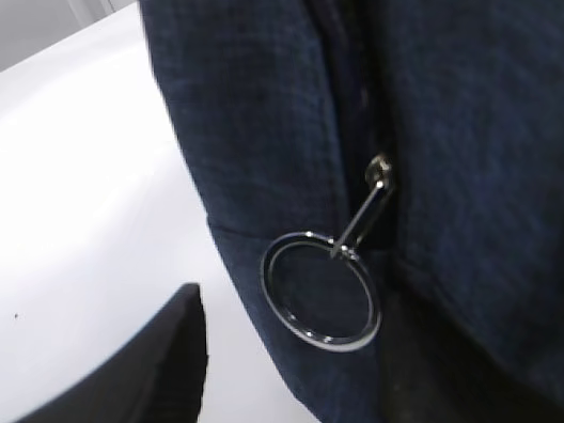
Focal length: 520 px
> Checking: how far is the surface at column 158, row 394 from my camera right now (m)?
0.083
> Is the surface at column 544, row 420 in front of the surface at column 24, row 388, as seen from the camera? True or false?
true
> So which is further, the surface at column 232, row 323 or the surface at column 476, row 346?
surface at column 232, row 323
